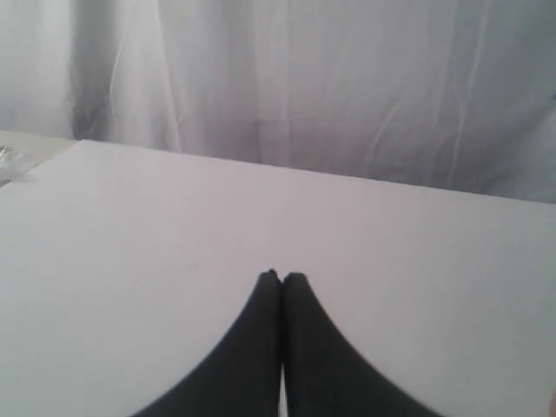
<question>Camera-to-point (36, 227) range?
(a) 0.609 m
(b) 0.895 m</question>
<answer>(a) 0.609 m</answer>
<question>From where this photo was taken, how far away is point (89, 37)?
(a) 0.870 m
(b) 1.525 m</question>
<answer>(a) 0.870 m</answer>
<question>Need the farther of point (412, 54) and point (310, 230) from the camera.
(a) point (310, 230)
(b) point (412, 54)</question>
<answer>(b) point (412, 54)</answer>
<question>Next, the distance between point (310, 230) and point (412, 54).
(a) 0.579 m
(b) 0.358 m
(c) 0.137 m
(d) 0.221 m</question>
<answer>(b) 0.358 m</answer>
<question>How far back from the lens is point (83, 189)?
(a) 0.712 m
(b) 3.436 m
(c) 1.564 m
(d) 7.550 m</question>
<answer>(a) 0.712 m</answer>
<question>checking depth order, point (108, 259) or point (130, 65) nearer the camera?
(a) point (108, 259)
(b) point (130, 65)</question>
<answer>(a) point (108, 259)</answer>
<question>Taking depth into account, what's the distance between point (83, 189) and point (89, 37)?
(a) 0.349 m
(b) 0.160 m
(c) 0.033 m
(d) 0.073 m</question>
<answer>(a) 0.349 m</answer>
